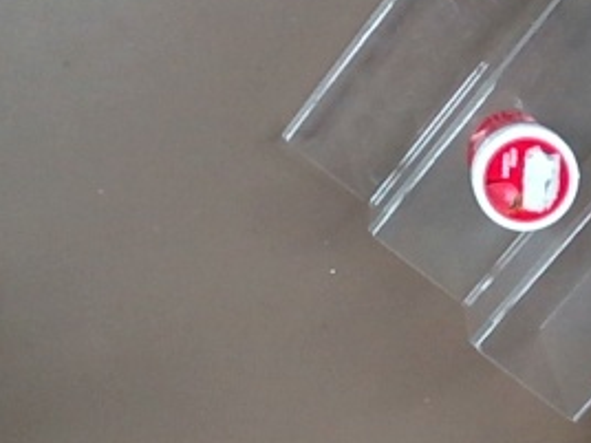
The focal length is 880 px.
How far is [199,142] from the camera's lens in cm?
61.8

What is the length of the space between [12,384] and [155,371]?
10.3 cm

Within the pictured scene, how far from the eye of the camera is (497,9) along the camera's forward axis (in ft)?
1.854

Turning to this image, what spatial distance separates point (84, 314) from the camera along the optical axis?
0.663 metres

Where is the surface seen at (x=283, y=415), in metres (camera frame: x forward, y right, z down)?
(0.665, -0.008, 0.144)

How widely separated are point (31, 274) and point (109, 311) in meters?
0.058

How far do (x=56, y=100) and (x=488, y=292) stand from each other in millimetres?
316

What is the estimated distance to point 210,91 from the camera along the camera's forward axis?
609mm

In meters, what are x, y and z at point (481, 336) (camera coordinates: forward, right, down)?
(0.548, 0.118, 0.073)

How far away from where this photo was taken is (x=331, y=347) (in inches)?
25.41

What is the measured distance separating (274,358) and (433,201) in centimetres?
16.8

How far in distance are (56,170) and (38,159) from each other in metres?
0.013

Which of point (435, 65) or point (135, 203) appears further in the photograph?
point (135, 203)

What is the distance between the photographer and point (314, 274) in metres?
0.632

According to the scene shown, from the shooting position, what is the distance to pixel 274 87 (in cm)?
60.2

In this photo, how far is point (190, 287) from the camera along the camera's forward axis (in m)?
0.647

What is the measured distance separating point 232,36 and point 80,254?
0.189 m

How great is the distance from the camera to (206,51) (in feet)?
1.975

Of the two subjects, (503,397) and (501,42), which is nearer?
(501,42)

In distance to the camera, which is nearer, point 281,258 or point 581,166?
point 581,166

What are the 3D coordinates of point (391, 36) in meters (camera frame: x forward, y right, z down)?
(0.579, 0.063, -0.123)
